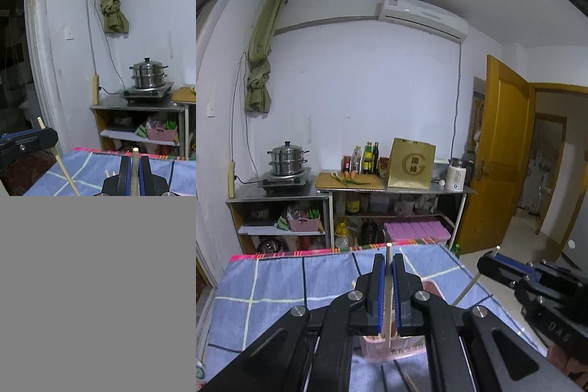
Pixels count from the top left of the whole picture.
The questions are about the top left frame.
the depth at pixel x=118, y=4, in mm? It's roughly 1508 mm from the lens.
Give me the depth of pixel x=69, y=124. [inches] Its depth is about 52.2 in.
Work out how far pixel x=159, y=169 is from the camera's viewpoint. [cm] I'd estimate 50.9 cm.
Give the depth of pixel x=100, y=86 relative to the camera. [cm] Somewhere near 151.2 cm.
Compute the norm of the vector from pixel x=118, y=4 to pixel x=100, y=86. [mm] They're about 783 mm apart.
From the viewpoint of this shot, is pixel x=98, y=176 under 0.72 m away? yes
